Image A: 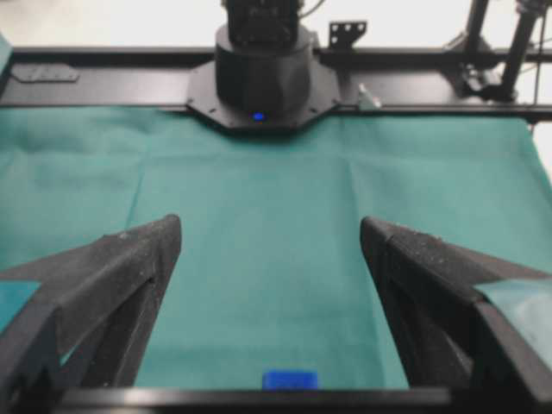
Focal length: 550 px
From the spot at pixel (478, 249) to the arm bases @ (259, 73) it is 32 cm.
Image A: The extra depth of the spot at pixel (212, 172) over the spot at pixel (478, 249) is 8 cm.
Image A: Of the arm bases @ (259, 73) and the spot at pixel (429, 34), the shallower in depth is the arm bases @ (259, 73).
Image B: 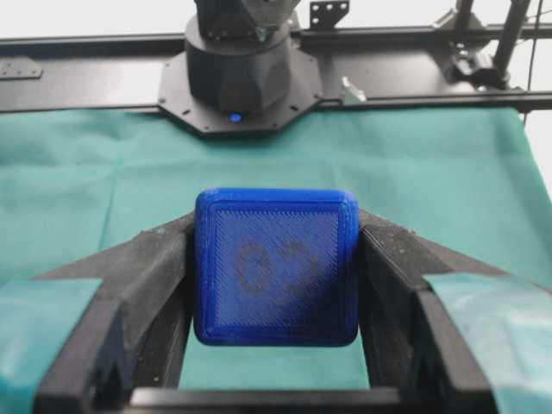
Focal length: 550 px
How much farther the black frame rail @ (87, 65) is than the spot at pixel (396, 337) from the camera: 62 cm.
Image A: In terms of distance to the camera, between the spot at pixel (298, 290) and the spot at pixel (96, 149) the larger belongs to the spot at pixel (96, 149).
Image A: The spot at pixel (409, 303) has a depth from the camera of 14 cm.
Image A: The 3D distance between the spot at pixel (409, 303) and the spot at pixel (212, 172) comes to 50 cm.
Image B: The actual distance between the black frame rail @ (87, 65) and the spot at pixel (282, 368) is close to 51 cm.
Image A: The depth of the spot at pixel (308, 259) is 53 cm.
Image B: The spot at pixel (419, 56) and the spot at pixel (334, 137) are 22 cm apart.
